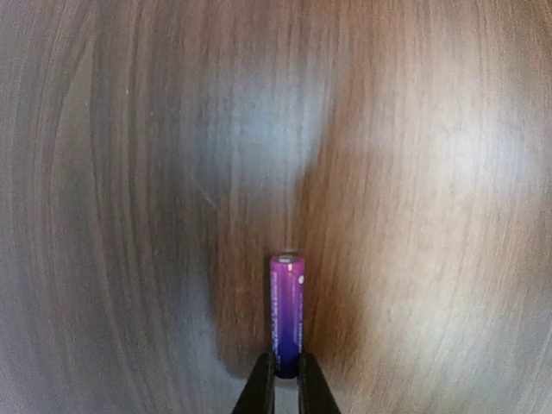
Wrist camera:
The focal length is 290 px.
Input: Depth reading at the spot at pixel (x=467, y=178) (inches)?
Output: 3.2
Input: Is the gap between the camera and the loose battery seen at (x=286, y=302) smaller than 2in? Reply YES or NO.
Output: NO
Input: Calculate the distance from the spot at pixel (x=486, y=258) to the loose battery seen at (x=286, y=302). I need it in inches.
Output: 2.8
Input: How far off is the spot at pixel (x=177, y=209) from whoever took this picture (inches)?
Output: 3.7
Input: Depth reading at the spot at pixel (x=297, y=333) (inches)?
Output: 3.5
Input: How far off is the spot at pixel (x=109, y=88) from the spot at pixel (x=351, y=58) (inches)?
Output: 3.5
